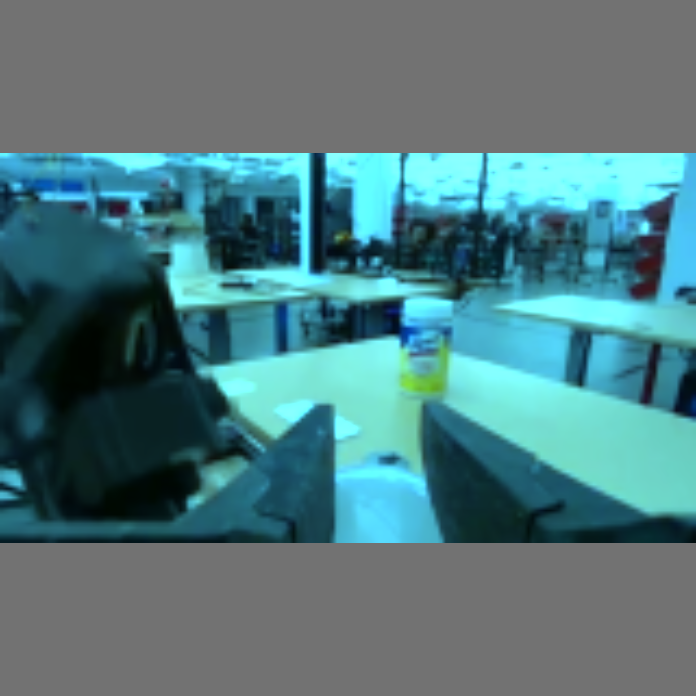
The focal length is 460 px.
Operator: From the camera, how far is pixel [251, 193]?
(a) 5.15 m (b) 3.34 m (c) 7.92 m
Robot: (a) 5.15 m
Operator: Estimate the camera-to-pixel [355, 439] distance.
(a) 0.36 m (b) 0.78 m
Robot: (b) 0.78 m
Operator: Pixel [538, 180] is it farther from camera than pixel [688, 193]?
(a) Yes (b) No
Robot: (a) Yes
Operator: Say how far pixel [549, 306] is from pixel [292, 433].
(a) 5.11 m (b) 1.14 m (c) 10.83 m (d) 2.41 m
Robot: (d) 2.41 m
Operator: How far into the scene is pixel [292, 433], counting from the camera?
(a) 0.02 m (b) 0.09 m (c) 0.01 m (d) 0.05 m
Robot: (b) 0.09 m
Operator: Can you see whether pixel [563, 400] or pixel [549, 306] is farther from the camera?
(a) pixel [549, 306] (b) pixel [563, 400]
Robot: (a) pixel [549, 306]
